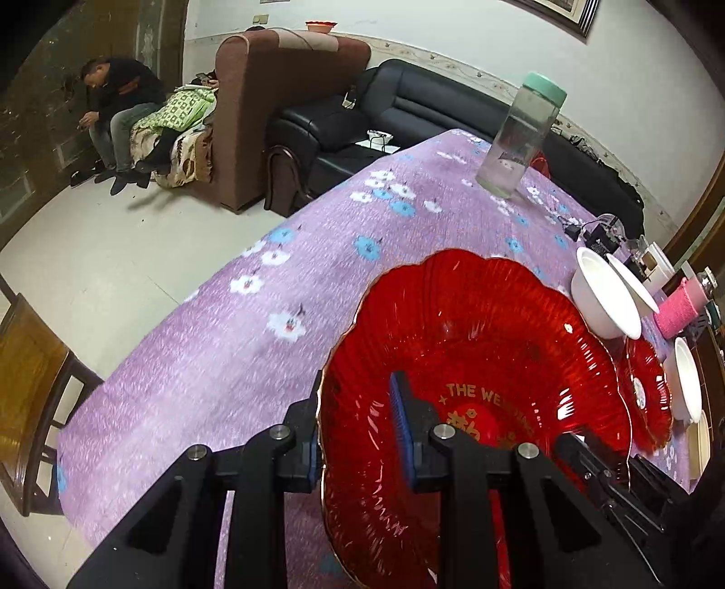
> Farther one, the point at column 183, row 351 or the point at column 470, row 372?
Farther: the point at column 470, row 372
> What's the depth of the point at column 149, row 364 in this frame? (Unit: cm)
About 11.9 cm.
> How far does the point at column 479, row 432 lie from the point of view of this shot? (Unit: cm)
Somewhere near 13.7 cm.
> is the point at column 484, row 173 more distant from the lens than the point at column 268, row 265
Yes
